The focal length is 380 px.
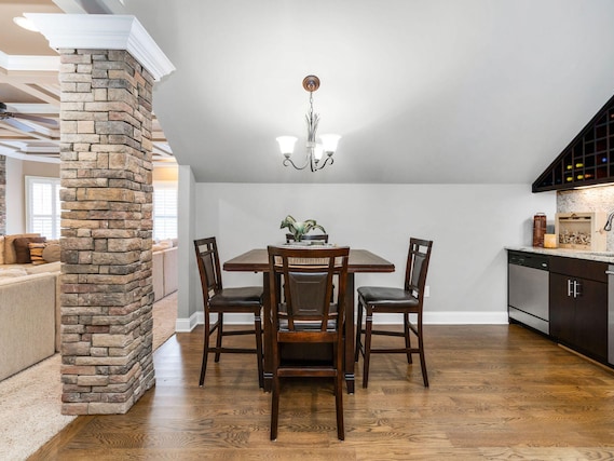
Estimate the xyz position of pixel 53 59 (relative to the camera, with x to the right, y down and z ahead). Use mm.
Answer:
(-2416, -1625, 3631)

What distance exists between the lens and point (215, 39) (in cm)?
287

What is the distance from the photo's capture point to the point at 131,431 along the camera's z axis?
209 centimetres

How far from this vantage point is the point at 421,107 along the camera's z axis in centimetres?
342

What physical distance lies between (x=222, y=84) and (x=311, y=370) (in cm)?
237

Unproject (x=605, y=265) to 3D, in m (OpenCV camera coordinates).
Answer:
(2.29, 0.26, 2.98)

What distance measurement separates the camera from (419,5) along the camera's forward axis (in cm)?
272

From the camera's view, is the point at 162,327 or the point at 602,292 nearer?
the point at 602,292

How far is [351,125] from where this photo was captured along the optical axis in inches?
141

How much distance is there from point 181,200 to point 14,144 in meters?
5.20

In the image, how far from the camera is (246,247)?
4339 mm

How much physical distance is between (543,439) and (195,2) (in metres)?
3.43

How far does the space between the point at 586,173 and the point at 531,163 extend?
493 millimetres

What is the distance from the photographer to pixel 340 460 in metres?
1.85

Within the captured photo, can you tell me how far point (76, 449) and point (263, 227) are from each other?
2.75 meters

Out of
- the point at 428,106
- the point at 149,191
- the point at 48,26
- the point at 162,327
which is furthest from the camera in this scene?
the point at 162,327

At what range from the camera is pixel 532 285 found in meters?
3.92

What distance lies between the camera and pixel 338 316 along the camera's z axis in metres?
2.13

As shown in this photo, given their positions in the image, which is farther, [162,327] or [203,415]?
[162,327]

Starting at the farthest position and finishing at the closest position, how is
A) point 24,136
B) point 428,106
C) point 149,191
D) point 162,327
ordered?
point 24,136 → point 162,327 → point 428,106 → point 149,191

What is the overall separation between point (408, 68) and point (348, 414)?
259 cm

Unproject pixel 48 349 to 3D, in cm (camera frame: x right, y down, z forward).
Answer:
(-217, 99, 319)

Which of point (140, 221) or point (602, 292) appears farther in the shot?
point (602, 292)
